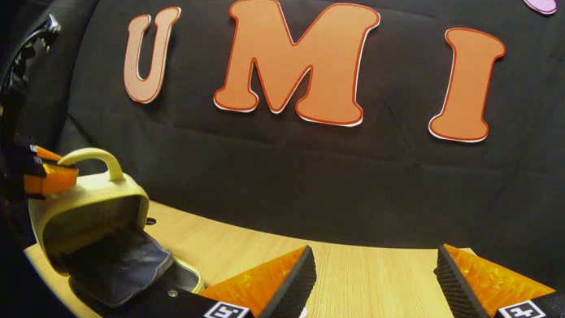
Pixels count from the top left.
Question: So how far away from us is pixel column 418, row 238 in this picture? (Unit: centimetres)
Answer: It's about 58.7 centimetres away.

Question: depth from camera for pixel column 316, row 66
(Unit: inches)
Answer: Its depth is about 19.8 inches.

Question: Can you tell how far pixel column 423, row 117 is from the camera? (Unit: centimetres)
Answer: Close to 47.8 centimetres.

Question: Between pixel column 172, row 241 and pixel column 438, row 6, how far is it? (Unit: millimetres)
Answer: Looks like 897 millimetres.

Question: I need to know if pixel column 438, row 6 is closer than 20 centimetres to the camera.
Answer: no

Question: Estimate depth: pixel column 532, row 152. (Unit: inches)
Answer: Somewhere near 16.4 inches.

